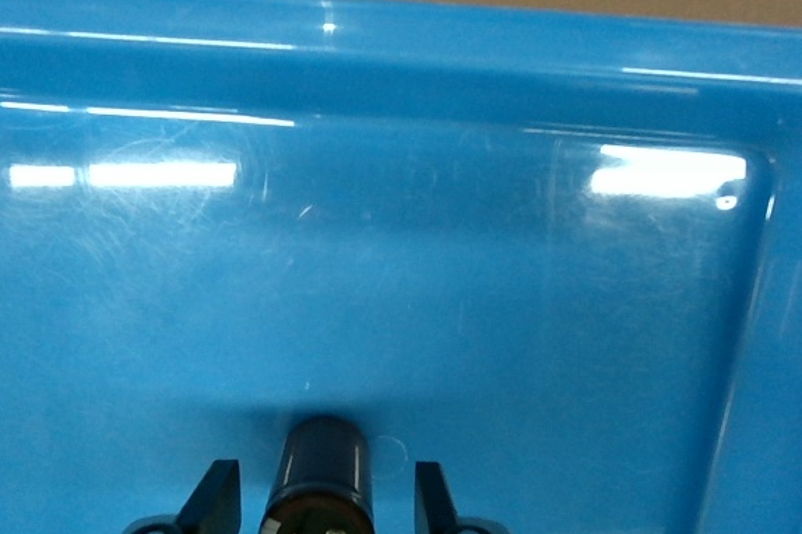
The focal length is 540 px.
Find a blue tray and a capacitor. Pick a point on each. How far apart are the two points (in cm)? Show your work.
Blue tray: pixel (468, 312), depth ~ 17.2 cm
Capacitor: pixel (322, 502), depth ~ 13.4 cm
Offset in the image plane ~ 6.4 cm
Depth offset = 17.2 - 13.4 = 3.8 cm
Straight-line distance = sqrt(offset in the image plane**2 + depth offset**2) = sqrt(6.4**2 + 3.8**2) = 7.4 cm
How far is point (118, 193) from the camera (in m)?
0.162
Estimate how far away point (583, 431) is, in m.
0.182
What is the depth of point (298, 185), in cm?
16.2
